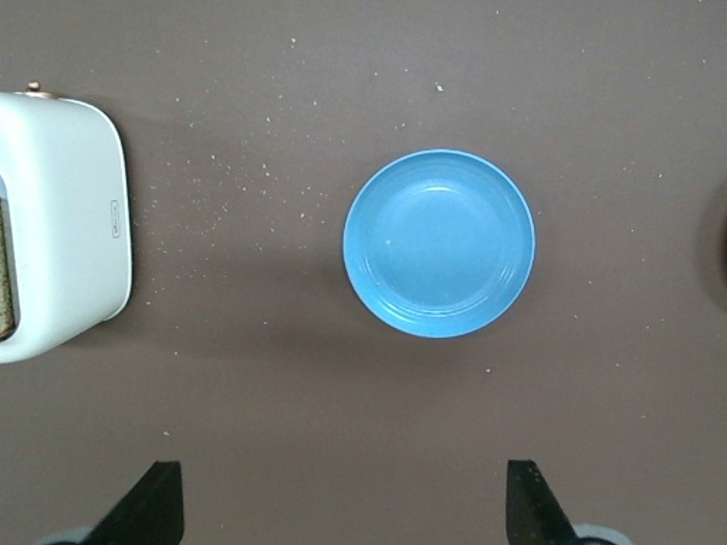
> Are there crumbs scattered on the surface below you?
Yes, lots of small ones.
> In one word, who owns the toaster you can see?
Unknown
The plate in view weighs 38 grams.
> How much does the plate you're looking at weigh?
38 grams
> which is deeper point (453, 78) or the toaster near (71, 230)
point (453, 78)
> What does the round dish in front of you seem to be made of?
Plastic, by the look of it
